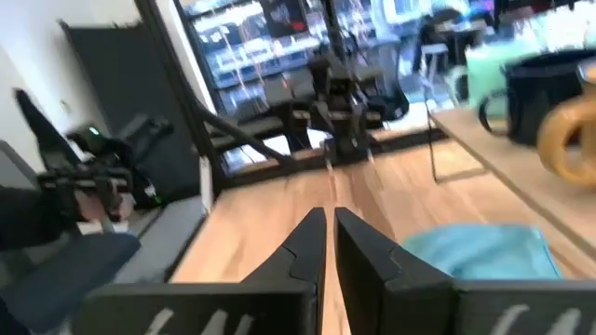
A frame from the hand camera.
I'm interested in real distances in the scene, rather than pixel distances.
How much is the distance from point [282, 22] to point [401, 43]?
approx. 2.56 meters
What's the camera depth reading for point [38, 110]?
approx. 2.58 meters
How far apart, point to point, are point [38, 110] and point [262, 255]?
approx. 3.08 meters
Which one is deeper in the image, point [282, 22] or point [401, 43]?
point [401, 43]
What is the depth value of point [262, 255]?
approx. 0.55 meters
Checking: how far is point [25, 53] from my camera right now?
approx. 2.58 meters
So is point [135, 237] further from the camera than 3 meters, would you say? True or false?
false
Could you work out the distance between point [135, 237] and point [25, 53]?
approx. 2.34 meters
